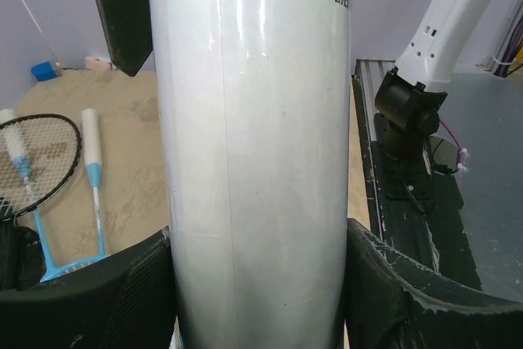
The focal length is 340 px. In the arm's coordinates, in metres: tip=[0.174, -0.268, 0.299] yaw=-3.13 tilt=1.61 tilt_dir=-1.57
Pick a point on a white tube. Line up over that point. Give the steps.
White tube: at (252, 33)
Going straight down, the gripper lands at: (271, 226)
Gap right in the image: about 0.004 m
Gap up in the image: about -0.007 m (measured parallel to the ground, though from here the point appears above the landing spot)
Image right, in the arm's axes = (cos(yaw), sin(yaw)) = (cos(-3.13), sin(-3.13)) = (-1.000, -0.012)
Image up, in the arm's axes = (-sin(yaw), cos(yaw)) = (0.012, -1.000)
Move = gap right * image right + gap up * image up = 0.004 * (-1.000, -0.012) + (-0.007) * (0.012, -1.000) = (-0.004, 0.007) m
New position = tip + move = (0.174, -0.268) + (-0.004, 0.007) = (0.170, -0.261) m
Distance to move = sqrt((-0.004)^2 + 0.007^2) = 0.008 m
Lined up already (within 0.02 m)? 0.008 < 0.02, so yes
